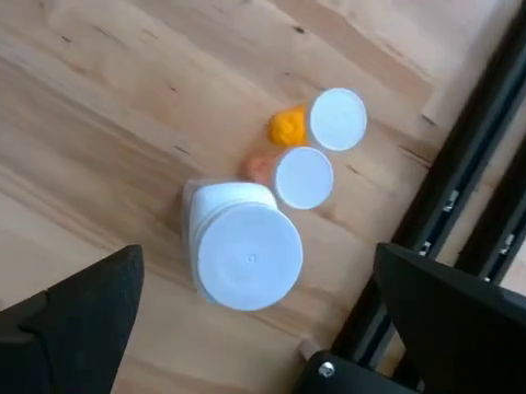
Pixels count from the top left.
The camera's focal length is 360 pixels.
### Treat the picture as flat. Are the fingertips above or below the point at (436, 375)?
above

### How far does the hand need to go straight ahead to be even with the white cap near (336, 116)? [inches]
~2.1 in

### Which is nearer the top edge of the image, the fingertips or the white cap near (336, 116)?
the white cap near (336, 116)

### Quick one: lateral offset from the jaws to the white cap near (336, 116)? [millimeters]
33 mm right

